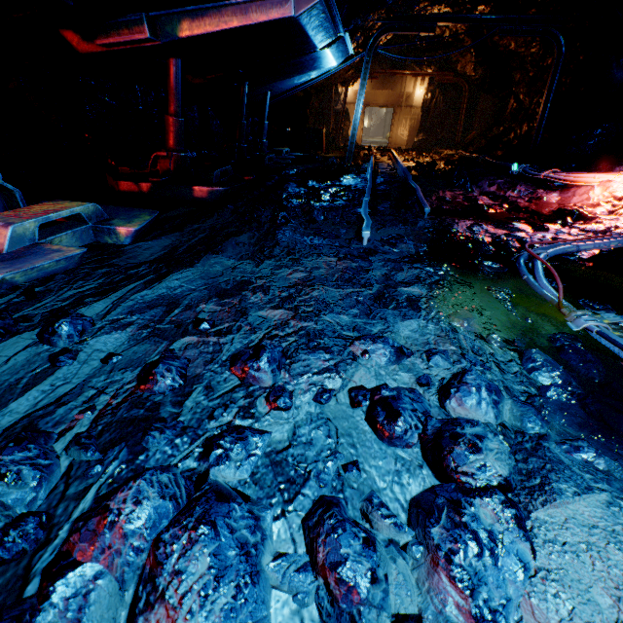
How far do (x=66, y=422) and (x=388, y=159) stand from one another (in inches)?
532

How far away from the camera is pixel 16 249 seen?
6.85ft

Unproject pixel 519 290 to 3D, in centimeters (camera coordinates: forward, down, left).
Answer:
(259, -17, -173)

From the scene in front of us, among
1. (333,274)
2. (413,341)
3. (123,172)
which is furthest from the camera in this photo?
(123,172)

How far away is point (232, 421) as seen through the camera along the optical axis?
3.97 ft

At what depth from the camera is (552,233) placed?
12.5 ft

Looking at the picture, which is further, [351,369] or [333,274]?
[333,274]

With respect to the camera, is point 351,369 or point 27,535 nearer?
point 27,535

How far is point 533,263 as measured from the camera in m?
3.02

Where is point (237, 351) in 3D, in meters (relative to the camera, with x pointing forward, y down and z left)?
(1.57, 0.20, 0.37)

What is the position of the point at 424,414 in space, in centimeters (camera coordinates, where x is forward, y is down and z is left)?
(132, 44, -48)

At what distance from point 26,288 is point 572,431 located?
283 cm

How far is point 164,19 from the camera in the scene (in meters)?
3.36

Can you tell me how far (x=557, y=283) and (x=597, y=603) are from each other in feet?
7.86

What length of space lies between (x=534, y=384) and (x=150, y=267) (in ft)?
8.26

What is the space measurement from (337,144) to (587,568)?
20168mm

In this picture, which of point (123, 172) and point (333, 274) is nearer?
point (333, 274)

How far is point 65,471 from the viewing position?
1000 millimetres

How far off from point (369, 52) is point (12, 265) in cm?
1015

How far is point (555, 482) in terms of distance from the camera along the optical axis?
1052 mm

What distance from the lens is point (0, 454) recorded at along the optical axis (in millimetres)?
929

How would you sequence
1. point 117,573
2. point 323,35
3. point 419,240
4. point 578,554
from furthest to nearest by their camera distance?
1. point 323,35
2. point 419,240
3. point 578,554
4. point 117,573

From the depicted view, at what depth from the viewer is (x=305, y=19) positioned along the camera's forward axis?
3381mm
